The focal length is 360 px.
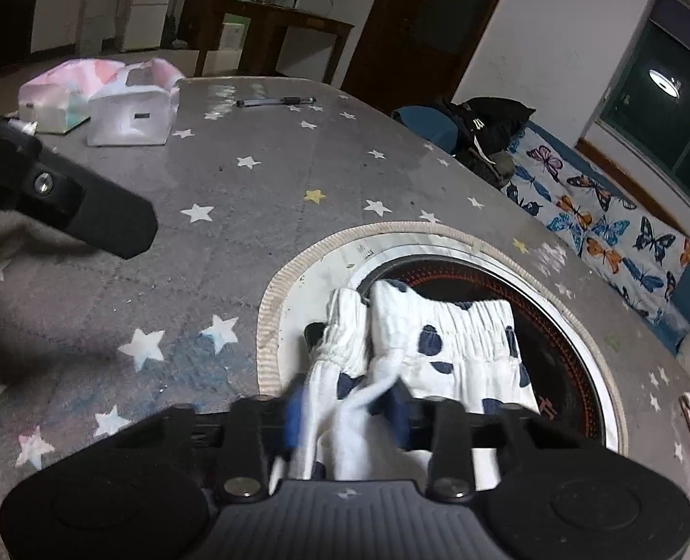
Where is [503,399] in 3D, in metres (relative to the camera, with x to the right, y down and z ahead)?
(0.078, 0.058, 0.156)

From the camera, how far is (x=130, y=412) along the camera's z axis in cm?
13.3

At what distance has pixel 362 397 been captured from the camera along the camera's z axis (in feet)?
0.413

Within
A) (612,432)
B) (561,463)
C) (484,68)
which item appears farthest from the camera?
(484,68)

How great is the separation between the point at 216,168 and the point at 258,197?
0.057 metres

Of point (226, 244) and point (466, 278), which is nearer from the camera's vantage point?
point (226, 244)

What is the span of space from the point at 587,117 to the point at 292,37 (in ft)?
7.883

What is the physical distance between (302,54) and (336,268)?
302.8cm

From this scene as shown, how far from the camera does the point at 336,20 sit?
212.0cm

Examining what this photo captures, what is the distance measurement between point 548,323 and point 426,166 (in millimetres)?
277

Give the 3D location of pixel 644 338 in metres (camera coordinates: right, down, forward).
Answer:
(0.436, 0.079, 0.375)

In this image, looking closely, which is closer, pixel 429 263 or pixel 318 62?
pixel 429 263

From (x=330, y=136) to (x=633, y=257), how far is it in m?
1.718

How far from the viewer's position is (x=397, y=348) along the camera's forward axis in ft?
0.475

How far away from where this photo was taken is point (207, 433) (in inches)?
3.08

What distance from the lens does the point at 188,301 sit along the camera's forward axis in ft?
0.627

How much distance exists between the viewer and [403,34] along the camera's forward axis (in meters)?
2.146

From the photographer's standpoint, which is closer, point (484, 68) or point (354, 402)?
point (354, 402)

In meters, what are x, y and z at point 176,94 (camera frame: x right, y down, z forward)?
(-0.169, -0.190, 0.295)

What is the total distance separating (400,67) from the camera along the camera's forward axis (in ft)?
7.339

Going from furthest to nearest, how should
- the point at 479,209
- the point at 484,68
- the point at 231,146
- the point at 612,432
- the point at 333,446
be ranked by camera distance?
the point at 484,68 → the point at 479,209 → the point at 231,146 → the point at 612,432 → the point at 333,446

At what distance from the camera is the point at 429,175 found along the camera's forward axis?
453 millimetres

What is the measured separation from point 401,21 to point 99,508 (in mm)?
2878
